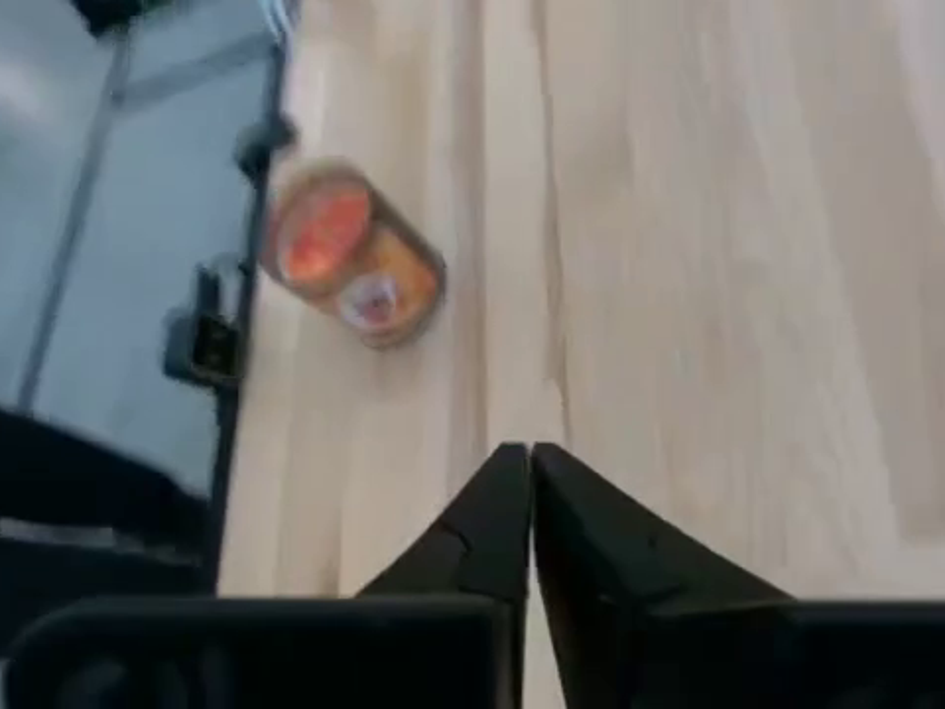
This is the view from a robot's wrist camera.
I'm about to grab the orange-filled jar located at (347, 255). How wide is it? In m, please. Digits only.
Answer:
0.068
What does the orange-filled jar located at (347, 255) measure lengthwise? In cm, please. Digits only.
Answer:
11.4
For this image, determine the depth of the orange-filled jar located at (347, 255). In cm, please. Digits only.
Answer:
33.2
